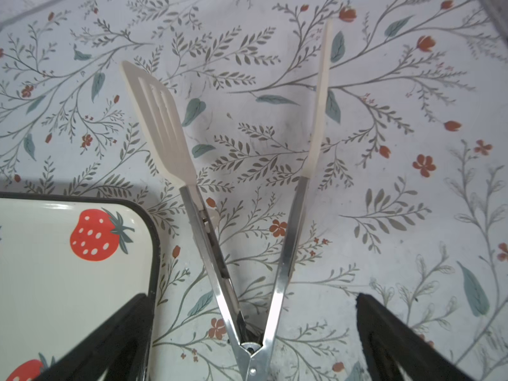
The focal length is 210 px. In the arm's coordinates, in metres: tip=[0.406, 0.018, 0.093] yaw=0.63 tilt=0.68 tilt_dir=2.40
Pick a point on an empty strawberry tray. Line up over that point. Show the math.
Empty strawberry tray: pixel (50, 280)
Where the gripper would land: (269, 272)
Offset right in the image ≈ -0.202 m
Offset up in the image ≈ -0.010 m
Image right, in the arm's axes = (cos(yaw), sin(yaw)) = (cos(0.63), sin(0.63)) = (0.808, 0.589)
Image up, in the arm's axes = (-sin(yaw), cos(yaw)) = (-0.589, 0.808)
Move = offset right · image right + offset up · image up = -0.202 · (0.808, 0.589) + (-0.010) · (-0.589, 0.808) = (-0.157, -0.127) m
New position = tip + move = (0.406, 0.018) + (-0.157, -0.127) = (0.249, -0.109) m
Distance to move = √((-0.157)² + (-0.127)²) = 0.202 m
Lined up before the move (within 0.02 m)? 0.202 ≥ 0.02, so no
